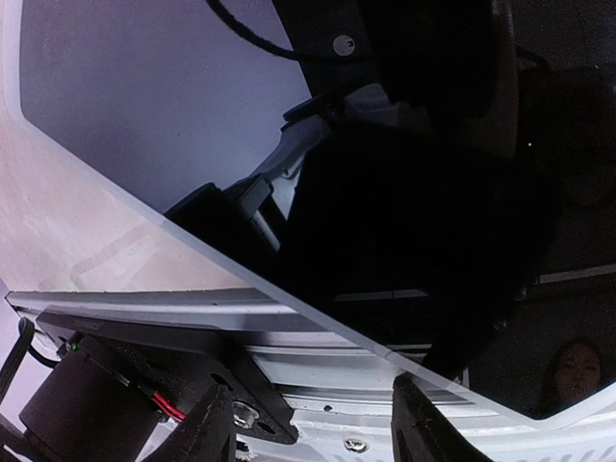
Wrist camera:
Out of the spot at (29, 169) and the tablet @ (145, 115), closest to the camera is the tablet @ (145, 115).
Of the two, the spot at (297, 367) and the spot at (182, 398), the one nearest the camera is the spot at (297, 367).
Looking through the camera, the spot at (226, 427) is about 8.9 centimeters away.
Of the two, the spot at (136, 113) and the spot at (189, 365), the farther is the spot at (189, 365).
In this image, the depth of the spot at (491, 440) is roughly 9.8 centimeters.
